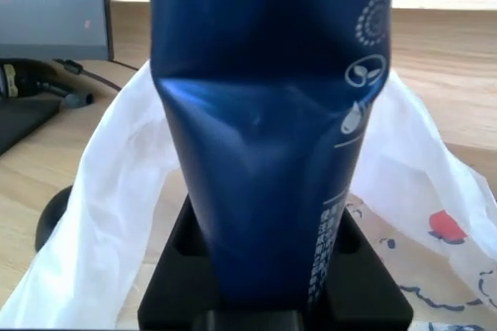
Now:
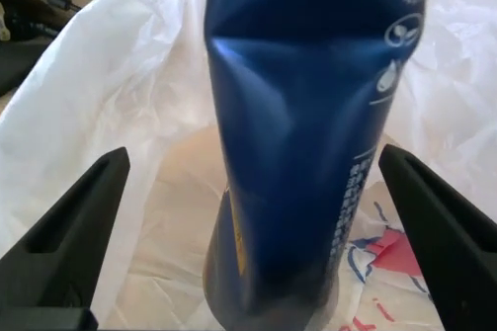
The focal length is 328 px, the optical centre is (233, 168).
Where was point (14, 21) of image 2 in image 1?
[23, 80]
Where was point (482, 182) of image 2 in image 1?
[384, 188]
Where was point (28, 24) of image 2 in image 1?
[35, 83]
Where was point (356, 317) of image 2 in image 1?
hidden
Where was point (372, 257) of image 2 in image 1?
hidden
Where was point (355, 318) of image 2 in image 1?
hidden
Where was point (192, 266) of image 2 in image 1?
hidden
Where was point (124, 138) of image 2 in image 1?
[144, 164]
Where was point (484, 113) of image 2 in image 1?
[378, 143]
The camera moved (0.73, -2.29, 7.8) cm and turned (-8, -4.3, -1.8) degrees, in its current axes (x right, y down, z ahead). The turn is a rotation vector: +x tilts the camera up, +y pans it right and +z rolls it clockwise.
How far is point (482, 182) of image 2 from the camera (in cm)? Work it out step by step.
Match in image 1: (384, 188)
Lens distortion: small
Corrected for the turn = (384, 188) rotated by (8, 4.3, 1.8) degrees = (415, 147)
Shift in x = 415 - 482 = -67 px
Pixels from centre = 415 - 233 = 182 px
Depth = (focal length * move right - pixels from centre * move ahead) / shift = (328 * 0.73 - 182 * 7.8) / (-67) = (239.44 - 1419.6) / (-67) = -1180.16 / (-67) = 17.6 cm
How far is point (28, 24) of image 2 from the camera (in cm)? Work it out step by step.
Match in image 1: (35, 83)
Lens distortion: small
Corrected for the turn = (35, 83) rotated by (8, 4.3, 1.8) degrees = (62, 31)
Shift in x = 62 - 28 = 34 px
Pixels from centre = 62 - 233 = -171 px
Depth = (focal length * move right - pixels from centre * move ahead) / shift = (328 * 0.73 - (-171) * 7.8) / 34 = (239.44 - (-1333.8)) / 34 = 1573.24 / 34 = 46.3 cm
